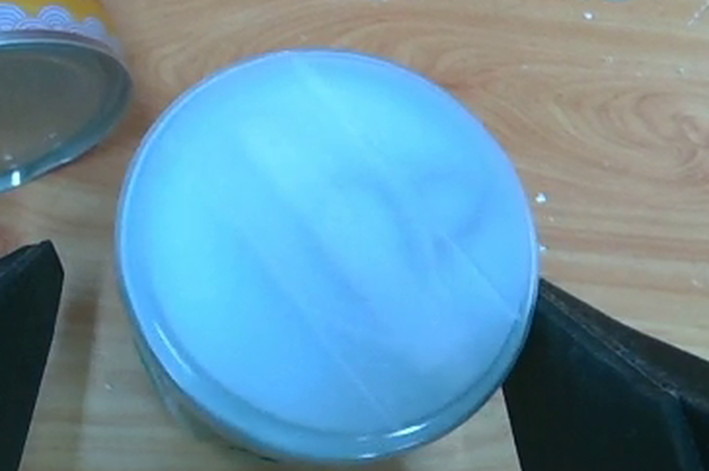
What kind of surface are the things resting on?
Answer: They are on a light brown surface with a wood-grain pattern.
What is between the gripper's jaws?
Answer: A round container with a pale bluish-white top is between the black jaws.
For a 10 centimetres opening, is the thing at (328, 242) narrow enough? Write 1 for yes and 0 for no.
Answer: 1
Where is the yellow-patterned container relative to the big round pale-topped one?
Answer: Next to it, at the upper left
